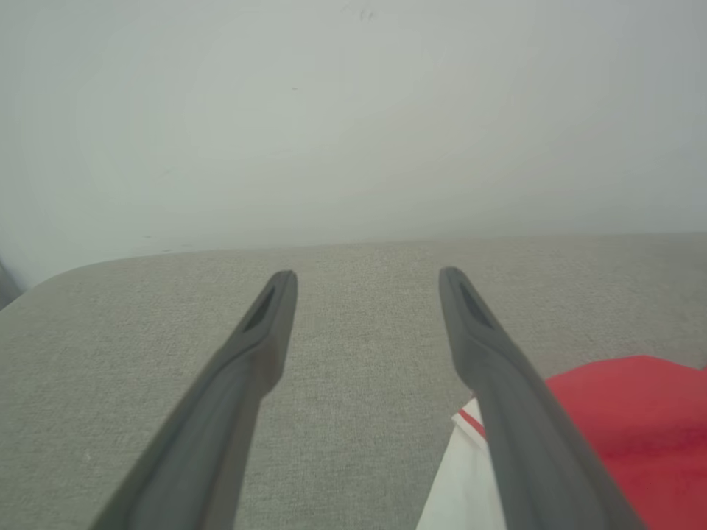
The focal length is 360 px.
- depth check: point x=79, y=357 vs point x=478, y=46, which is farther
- point x=478, y=46
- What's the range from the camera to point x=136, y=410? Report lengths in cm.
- 24.8 cm
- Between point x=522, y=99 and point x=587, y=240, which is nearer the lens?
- point x=587, y=240
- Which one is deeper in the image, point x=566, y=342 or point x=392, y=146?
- point x=392, y=146
